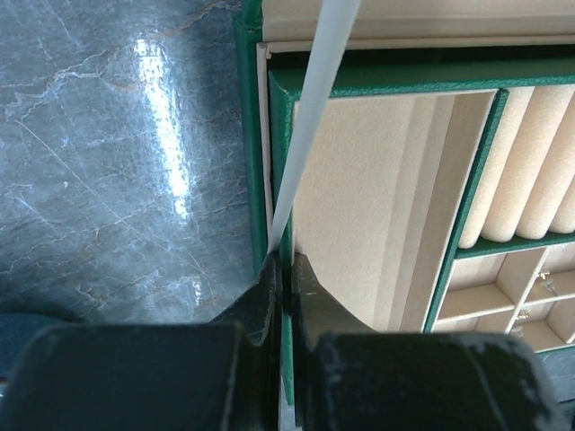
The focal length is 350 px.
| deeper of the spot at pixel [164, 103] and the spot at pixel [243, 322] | The spot at pixel [164, 103] |
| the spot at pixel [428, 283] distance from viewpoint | 16 cm |
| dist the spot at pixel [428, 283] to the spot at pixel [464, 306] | 4 cm |
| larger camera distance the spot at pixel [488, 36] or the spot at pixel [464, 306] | The spot at pixel [464, 306] |
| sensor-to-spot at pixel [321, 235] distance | 15 cm |
